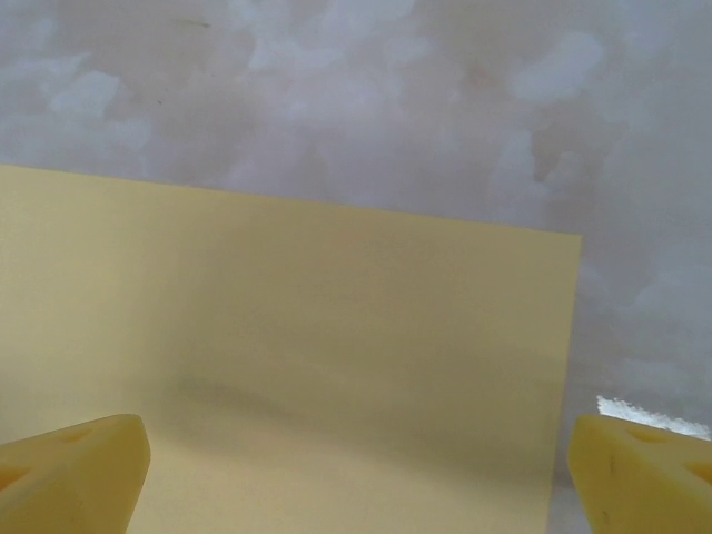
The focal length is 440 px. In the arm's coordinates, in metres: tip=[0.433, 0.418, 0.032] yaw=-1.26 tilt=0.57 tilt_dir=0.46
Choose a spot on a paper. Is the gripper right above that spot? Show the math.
Paper: pixel (412, 333)
Going straight down, the gripper lands at: (365, 419)
Gap right in the image ~ 0.012 m
Gap up in the image ~ 0.021 m
Image right, in the arm's axes = (cos(yaw), sin(yaw)) = (cos(-1.26), sin(-1.26)) = (0.306, -0.952)
Image up, in the arm's axes = (-sin(yaw), cos(yaw)) = (0.952, 0.306)
Move = gap right * image right + gap up * image up = 0.012 * (0.306, -0.952) + 0.021 * (0.952, 0.306) = (0.024, -0.005) m
New position = tip + move = (0.433, 0.418) + (0.024, -0.005) = (0.457, 0.413) m
Distance to move = sqrt(0.024**2 + (-0.005)**2) = 0.025 m
Lined up (within 0.02 m)? 0.025 >= 0.02, so no
